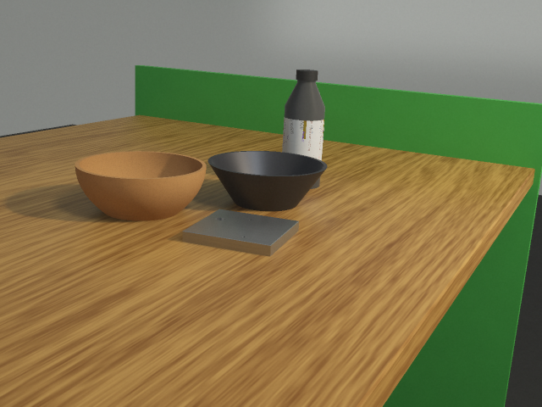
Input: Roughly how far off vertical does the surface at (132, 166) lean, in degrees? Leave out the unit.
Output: 18
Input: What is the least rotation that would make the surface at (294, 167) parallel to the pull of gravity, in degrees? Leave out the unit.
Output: 34
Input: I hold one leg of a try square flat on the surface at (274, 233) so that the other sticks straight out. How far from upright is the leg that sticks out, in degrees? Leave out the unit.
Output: 0
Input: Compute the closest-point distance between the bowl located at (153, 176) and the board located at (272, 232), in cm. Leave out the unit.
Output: 3
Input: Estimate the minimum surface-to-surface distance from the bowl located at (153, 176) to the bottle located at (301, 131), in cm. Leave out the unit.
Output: 16
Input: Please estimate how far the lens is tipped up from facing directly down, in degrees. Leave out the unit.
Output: 75
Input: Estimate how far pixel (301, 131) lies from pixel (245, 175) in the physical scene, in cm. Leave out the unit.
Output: 17
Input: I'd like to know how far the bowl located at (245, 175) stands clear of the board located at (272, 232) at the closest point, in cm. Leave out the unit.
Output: 4
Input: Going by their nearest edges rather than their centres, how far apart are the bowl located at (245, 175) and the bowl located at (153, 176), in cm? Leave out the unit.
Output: 1
